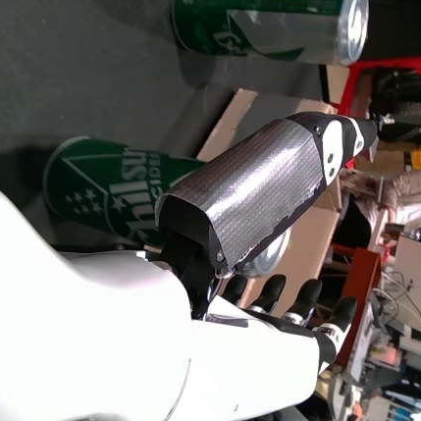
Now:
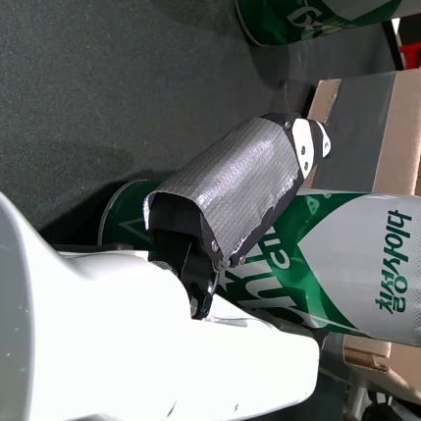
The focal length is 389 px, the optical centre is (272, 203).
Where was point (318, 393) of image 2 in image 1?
hidden
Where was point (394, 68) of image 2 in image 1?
[320, 87]
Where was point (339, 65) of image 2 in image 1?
[263, 77]
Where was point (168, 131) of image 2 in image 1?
[84, 111]
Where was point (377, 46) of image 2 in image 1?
[306, 66]
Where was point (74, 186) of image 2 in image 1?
out of view
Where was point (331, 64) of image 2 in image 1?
[255, 75]
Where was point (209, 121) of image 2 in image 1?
[126, 108]
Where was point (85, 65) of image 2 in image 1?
[17, 43]
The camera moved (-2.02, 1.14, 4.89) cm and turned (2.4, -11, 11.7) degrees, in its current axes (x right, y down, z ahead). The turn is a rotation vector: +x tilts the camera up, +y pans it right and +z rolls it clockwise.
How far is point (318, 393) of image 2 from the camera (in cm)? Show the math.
In image 1: hidden, so can't triangulate
Depth by eye ≈ 33.8 cm
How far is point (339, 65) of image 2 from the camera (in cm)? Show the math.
In image 1: (263, 77)
Lens distortion: small
With the camera's turn undone = (263, 77) rotated by (-2.4, 11, -11.7) degrees = (314, 91)
Parallax in y = 91 − 65 = 26 px
Pixels from centre = 91 − 203 = -112 px
Depth = (focal length × move down − pixels from centre × move ahead) ÷ parallax = (389 × 1.14 − (-112) × 4.89) ÷ 26 = (443.46 − (-547.68)) ÷ 26 = 991.14 ÷ 26 = 38.1 cm
